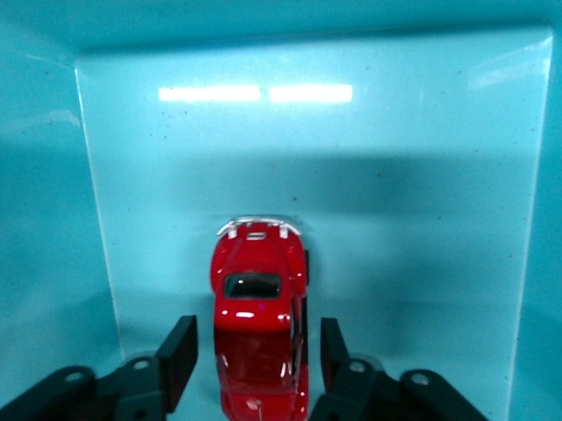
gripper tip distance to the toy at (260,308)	3 centimeters
